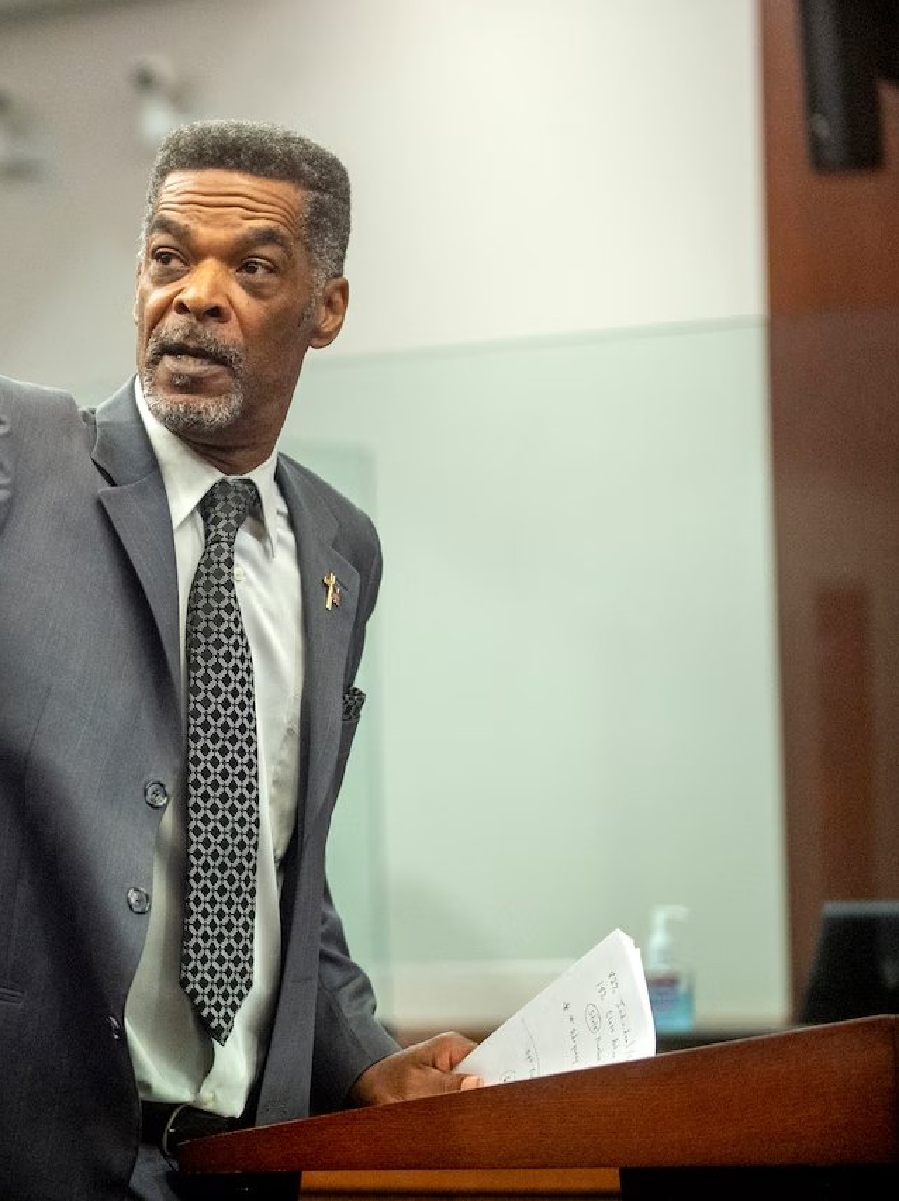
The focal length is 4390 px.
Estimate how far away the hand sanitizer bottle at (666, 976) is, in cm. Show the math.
Opposite edges: (665, 904), (671, 1033)
Actual size ~ 19.2 cm
Size in the image = sqrt((671 - 665)**2 + (1033 - 904)**2) = 129 px
Distance = focal length * actual size / size in the image = 4390 * 19.2 / 129 = 653.4 cm
